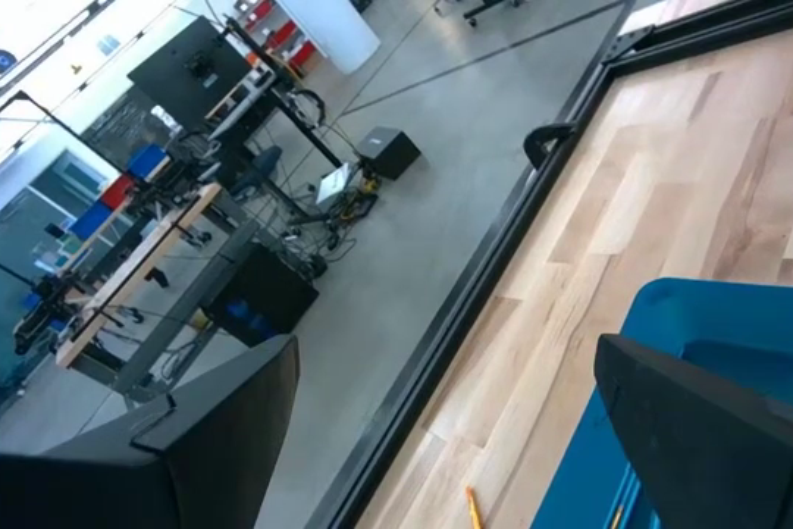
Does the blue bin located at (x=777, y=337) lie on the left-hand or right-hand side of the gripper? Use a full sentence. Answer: The side of the gripper that the blue bin located at (x=777, y=337) is on is the right.
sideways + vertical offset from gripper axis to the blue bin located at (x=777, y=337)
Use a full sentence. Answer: Aligning the claw with the blue bin located at (x=777, y=337) in the gripper's frame takes 24.3 cm to the right and 9.8 cm down.
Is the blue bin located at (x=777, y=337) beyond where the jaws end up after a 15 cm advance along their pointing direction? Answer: yes
